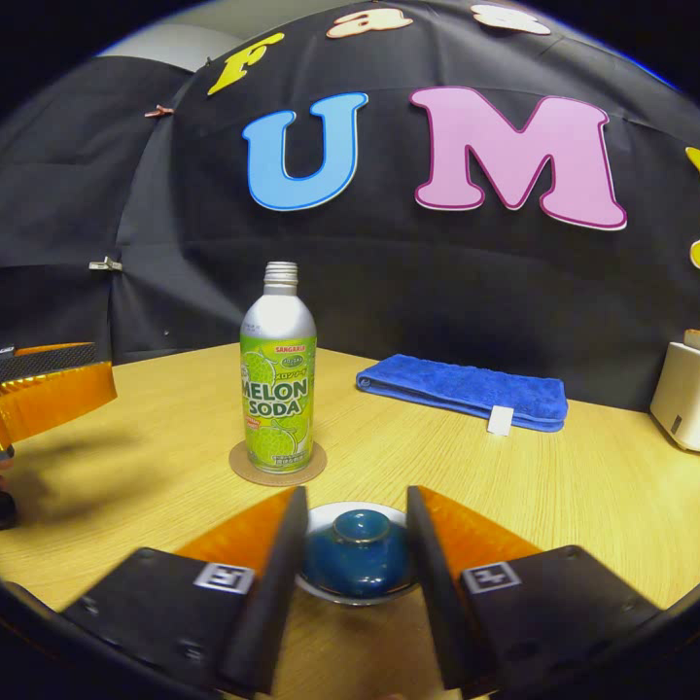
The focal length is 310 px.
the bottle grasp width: 0.059 meters
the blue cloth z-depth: 0.482 meters
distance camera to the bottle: 0.225 meters
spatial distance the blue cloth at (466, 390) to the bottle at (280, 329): 0.356 meters
